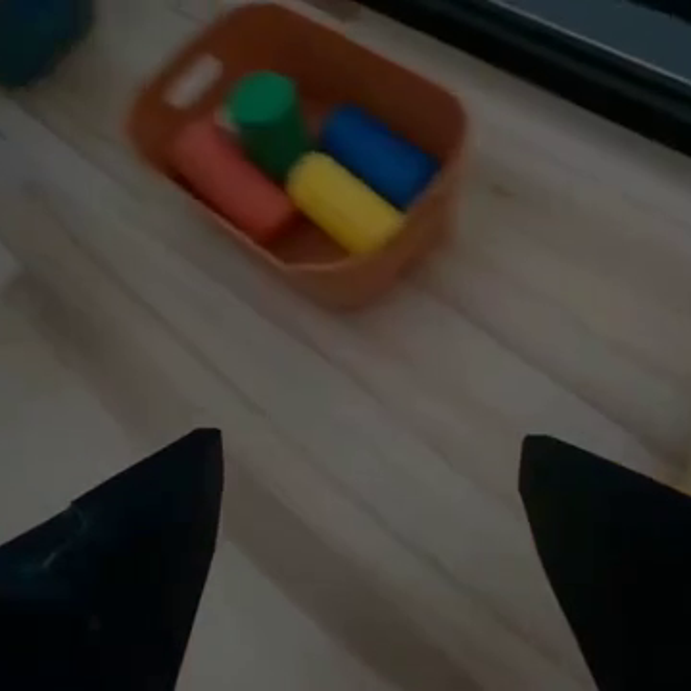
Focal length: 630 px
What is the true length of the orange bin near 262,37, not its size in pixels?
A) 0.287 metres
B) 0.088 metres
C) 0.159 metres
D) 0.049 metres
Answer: C)
